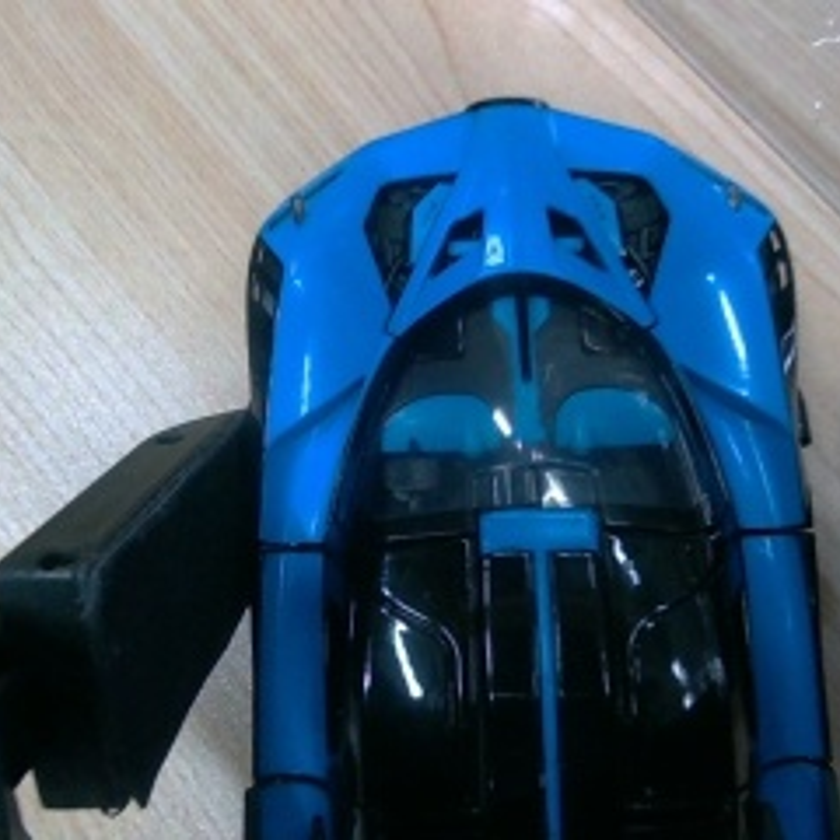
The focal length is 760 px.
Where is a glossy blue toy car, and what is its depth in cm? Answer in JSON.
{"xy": [540, 659], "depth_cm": 6.7}
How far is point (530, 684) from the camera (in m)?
0.07
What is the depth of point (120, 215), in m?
0.12
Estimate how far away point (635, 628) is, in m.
0.07
